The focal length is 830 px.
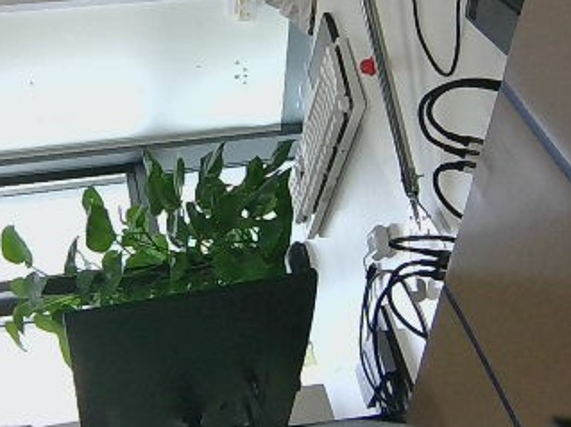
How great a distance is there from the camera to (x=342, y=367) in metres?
1.50

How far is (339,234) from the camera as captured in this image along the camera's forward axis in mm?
1427

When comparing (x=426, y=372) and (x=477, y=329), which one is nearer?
(x=477, y=329)

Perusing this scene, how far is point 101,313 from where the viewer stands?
980mm

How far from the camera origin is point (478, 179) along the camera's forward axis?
28.49 inches

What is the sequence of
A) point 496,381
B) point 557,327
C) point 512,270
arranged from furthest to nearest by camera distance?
point 496,381, point 512,270, point 557,327

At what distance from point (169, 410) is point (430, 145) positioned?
520 millimetres

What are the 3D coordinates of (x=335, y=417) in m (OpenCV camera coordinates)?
(0.091, 0.375, 1.588)

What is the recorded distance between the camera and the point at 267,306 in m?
1.07

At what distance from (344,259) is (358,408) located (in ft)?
0.81

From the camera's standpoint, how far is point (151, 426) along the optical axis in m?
1.20

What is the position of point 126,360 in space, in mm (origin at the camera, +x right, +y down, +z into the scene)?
(-202, 185, 1061)

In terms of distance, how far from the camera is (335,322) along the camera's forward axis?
1.50 meters

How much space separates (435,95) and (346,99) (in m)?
0.45

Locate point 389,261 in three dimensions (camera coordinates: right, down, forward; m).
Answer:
(0.145, 0.067, 1.197)

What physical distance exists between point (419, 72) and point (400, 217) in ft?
0.72

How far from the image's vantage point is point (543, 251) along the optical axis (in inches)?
25.27

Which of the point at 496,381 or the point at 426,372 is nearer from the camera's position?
the point at 496,381

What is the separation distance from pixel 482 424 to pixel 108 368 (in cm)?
48.8

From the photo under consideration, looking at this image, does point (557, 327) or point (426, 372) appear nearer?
point (557, 327)

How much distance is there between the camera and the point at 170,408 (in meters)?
1.17

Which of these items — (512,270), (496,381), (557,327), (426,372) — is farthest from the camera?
(426,372)

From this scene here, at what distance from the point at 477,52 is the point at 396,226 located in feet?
1.16
